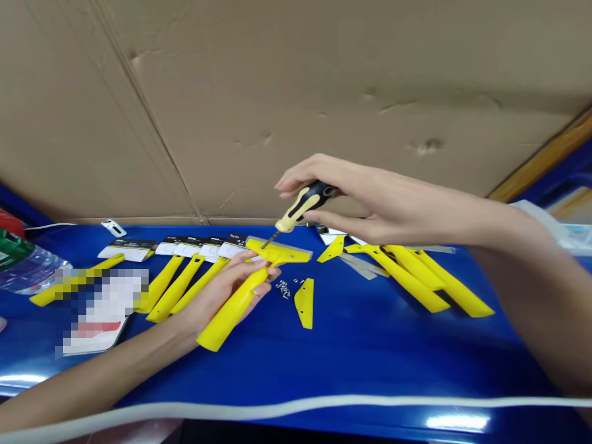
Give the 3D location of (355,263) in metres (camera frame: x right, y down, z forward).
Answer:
(0.111, 0.107, 0.401)

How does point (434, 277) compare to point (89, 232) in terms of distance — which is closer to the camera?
point (434, 277)

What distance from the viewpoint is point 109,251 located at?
14.65 inches

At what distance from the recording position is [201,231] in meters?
0.433

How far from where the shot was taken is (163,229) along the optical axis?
452mm

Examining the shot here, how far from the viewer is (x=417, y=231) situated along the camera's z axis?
0.157m

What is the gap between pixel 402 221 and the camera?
0.512 feet

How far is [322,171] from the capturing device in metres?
0.166

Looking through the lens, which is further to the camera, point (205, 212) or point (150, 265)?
point (205, 212)

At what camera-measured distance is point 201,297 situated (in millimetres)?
228

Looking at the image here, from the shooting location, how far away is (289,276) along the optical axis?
359 mm

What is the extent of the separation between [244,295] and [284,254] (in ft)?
0.307

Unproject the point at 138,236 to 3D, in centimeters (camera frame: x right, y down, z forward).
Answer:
(-38.9, 4.7, 42.5)

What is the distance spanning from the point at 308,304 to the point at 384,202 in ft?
0.848

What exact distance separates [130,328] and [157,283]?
8.9 cm

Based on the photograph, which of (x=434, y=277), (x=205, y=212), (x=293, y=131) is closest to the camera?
(x=293, y=131)

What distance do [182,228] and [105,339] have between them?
29.3 cm

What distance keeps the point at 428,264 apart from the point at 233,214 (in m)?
0.408

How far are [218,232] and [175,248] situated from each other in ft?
0.327

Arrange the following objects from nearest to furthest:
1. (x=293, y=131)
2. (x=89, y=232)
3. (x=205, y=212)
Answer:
1. (x=293, y=131)
2. (x=205, y=212)
3. (x=89, y=232)

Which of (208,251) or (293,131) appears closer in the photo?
(293,131)

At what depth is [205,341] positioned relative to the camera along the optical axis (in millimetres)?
199

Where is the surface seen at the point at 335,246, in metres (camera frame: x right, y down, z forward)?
(0.079, 0.068, 0.422)
